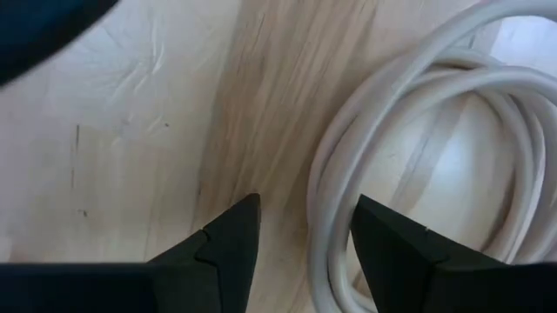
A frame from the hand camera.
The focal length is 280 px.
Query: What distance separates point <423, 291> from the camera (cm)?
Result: Its depth is about 6 cm.
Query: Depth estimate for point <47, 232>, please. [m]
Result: 0.09 m.
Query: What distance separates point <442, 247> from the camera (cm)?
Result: Around 6 cm.
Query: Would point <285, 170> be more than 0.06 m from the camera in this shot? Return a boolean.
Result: true
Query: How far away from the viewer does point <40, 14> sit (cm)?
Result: I'd estimate 8 cm.
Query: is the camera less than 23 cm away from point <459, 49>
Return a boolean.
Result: true
